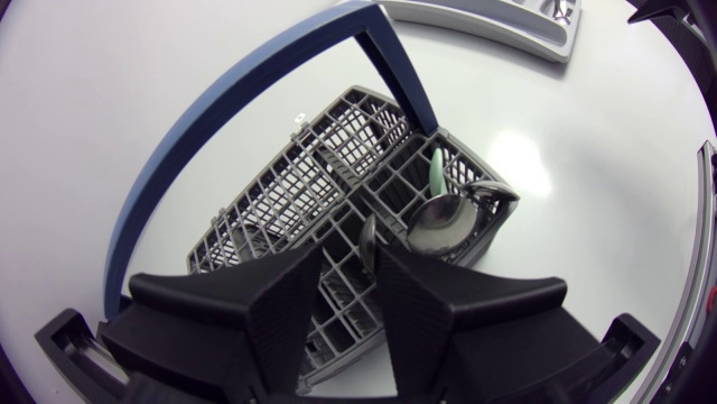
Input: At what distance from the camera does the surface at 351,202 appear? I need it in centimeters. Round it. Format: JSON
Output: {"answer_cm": 14}
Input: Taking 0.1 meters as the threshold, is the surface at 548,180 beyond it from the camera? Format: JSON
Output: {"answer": true}
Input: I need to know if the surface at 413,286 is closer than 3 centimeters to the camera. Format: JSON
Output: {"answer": false}
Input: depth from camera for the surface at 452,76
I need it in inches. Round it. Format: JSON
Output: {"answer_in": 12}
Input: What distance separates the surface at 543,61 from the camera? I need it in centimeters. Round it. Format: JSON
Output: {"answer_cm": 25}
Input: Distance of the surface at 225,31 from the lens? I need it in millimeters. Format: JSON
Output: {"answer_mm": 458}
